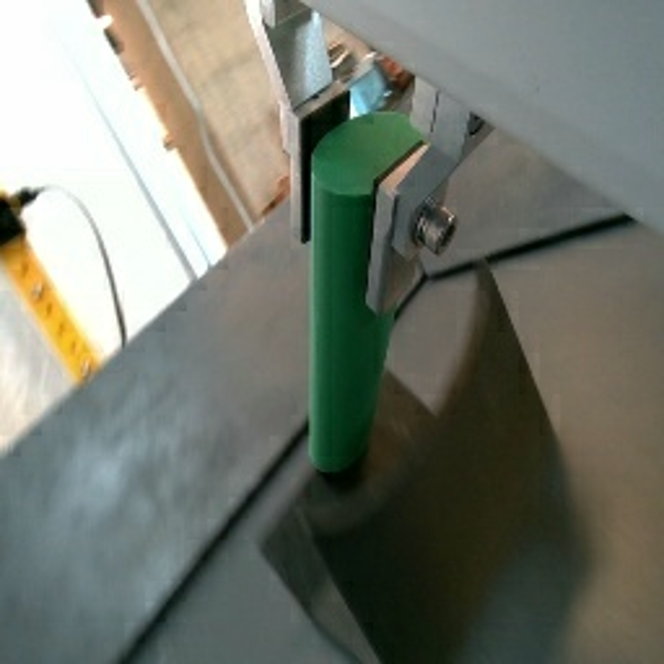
Between point (130, 416) and point (226, 595), what's the distance?
A. 107 mm
B. 178 mm
C. 64 mm

B

Between point (42, 452) and point (258, 190), what's the distance?
A. 1691 mm
B. 2713 mm

B

Between point (47, 118) and point (136, 509), what's the distance?
A. 753 mm
B. 204 mm
C. 392 mm

C

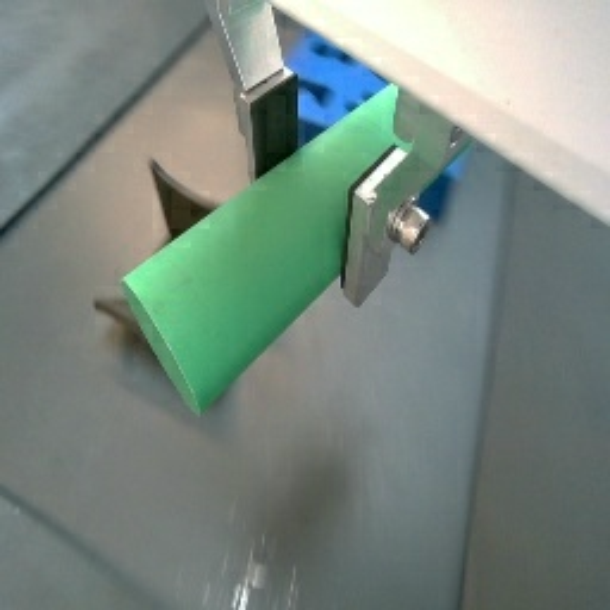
Between point (334, 403) and point (554, 241), what's the distance?
A. 76 mm
B. 234 mm
C. 134 mm

B

Between point (237, 344) and point (496, 182), what's the distance?
A. 649 mm
B. 437 mm

B

Between point (194, 534) and point (44, 96), what's the distance?
A. 422 mm
B. 668 mm

A

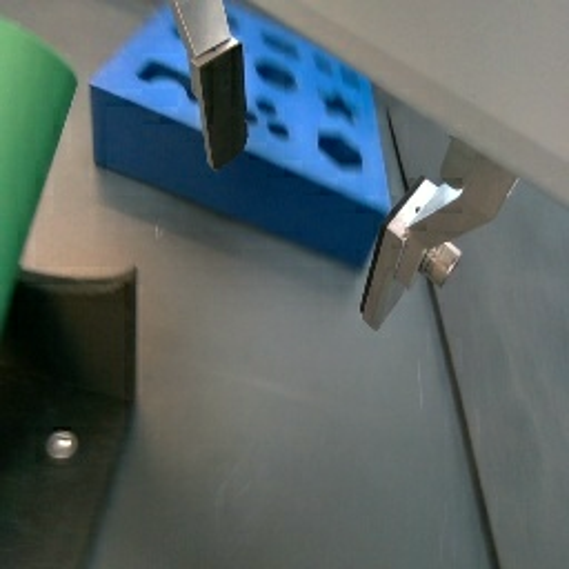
Between point (161, 405) and point (156, 101), what's the distance?
A. 163 mm
B. 329 mm

A

Between point (445, 536) and point (52, 250), what's the distance?
A. 270 mm
B. 456 mm

A

Between point (98, 43) and point (350, 187), what's the distance?
A. 301 mm
B. 605 mm

A

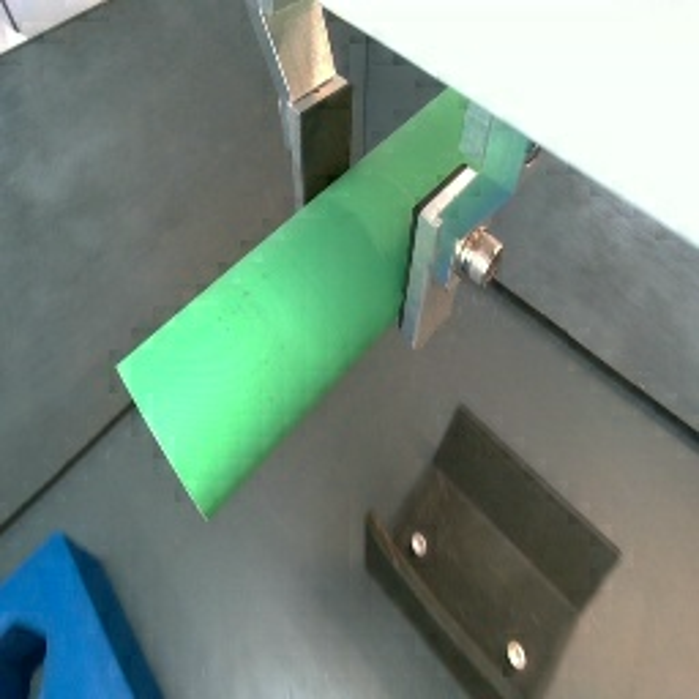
Between point (528, 383) and point (72, 77), what's the distance?
A. 573 mm
B. 408 mm

B

Between point (383, 580) and point (558, 94), what's the distance?
A. 456 mm
B. 257 mm

B

Between point (541, 416) and point (645, 28), what's the distance?
A. 320 mm
B. 183 mm
C. 104 mm

A

